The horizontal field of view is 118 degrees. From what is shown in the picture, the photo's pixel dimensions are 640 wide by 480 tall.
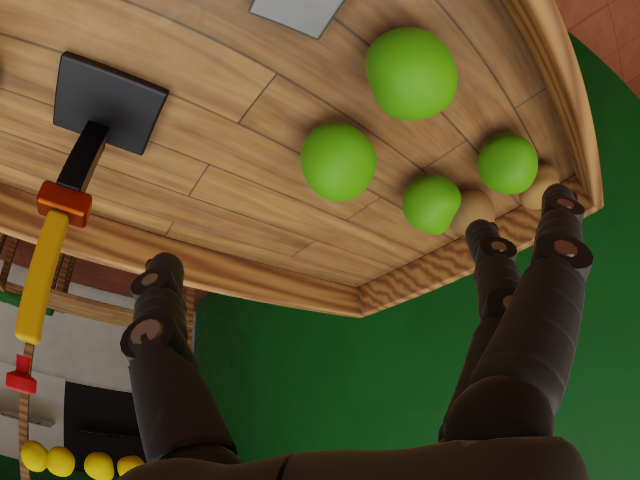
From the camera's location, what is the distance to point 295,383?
1833mm

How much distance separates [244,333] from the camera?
8.284ft

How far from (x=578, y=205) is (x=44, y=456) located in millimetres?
2066

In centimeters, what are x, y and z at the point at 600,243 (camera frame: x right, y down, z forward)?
(97.4, 1.2, 76.7)

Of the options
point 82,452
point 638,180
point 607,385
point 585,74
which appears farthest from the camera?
point 82,452

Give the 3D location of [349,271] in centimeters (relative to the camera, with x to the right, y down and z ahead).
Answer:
(10.3, 11.0, 107.3)

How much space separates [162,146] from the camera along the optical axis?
511 mm

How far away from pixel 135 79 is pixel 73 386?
3909mm

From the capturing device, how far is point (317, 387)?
5.487 feet

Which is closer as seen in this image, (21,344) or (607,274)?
(607,274)

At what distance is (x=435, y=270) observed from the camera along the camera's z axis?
951 mm

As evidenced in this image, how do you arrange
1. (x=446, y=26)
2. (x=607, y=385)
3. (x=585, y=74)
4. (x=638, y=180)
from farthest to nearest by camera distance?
(x=585, y=74)
(x=638, y=180)
(x=607, y=385)
(x=446, y=26)

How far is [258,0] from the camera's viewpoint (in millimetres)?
285

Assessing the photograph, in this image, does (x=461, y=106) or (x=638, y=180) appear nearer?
(x=461, y=106)

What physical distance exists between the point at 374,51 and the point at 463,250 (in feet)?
2.368

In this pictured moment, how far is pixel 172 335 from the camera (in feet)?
0.277

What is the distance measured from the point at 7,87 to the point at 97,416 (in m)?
3.854

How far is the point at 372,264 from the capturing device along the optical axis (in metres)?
1.037

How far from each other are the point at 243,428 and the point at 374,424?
1398 mm

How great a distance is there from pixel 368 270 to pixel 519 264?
23.33 inches

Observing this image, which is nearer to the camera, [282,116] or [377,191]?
[282,116]

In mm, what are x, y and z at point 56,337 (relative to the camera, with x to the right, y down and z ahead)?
(-3166, 1172, 2651)

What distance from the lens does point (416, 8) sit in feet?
1.074
